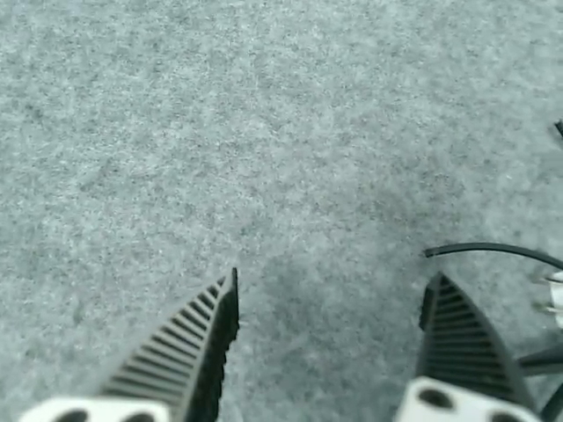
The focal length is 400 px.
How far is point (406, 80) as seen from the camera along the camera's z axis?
0.690 feet

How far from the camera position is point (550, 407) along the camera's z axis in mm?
146

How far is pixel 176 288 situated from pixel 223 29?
0.140m

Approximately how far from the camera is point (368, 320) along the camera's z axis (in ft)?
0.549

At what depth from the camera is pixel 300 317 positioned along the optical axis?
16.6 cm

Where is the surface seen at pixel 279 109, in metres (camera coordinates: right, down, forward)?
(0.000, -0.052, 0.200)

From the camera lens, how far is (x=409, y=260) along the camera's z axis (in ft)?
0.580

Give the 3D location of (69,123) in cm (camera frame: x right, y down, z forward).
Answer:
(-10.1, -4.3, 19.2)

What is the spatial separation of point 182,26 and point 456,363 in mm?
206

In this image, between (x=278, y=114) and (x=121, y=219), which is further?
(x=278, y=114)

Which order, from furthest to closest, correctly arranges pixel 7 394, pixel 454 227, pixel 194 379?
pixel 454 227 > pixel 7 394 > pixel 194 379

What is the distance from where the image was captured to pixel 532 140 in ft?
0.663

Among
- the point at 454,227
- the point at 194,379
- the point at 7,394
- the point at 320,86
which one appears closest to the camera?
the point at 194,379

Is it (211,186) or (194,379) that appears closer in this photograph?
(194,379)

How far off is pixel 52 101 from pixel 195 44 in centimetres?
7.7

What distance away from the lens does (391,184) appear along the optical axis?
0.621 ft

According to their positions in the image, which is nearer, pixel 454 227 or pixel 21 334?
pixel 21 334

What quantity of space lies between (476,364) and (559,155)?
16.3cm

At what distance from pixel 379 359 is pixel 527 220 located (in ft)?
0.319

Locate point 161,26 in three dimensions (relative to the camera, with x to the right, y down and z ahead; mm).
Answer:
(-64, -100, 214)

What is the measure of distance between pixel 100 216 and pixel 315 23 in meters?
0.152

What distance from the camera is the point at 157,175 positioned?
7.28 inches

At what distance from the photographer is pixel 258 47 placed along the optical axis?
0.697ft
